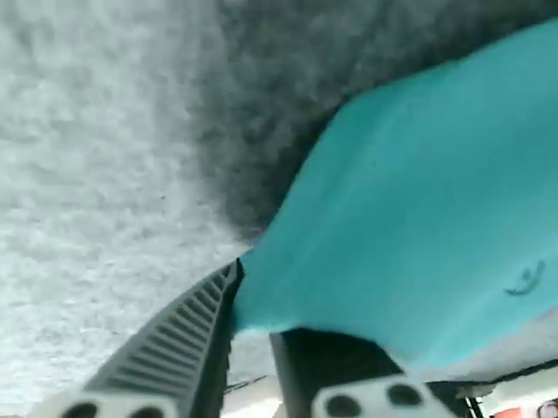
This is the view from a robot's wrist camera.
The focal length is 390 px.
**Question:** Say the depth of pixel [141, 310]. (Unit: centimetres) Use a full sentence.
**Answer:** The camera is separated from pixel [141, 310] by 15.6cm.

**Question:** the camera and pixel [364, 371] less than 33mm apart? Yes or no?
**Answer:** No.

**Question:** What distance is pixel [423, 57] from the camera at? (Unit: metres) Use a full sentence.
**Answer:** From the viewpoint of this photo, pixel [423, 57] is 0.087m away.

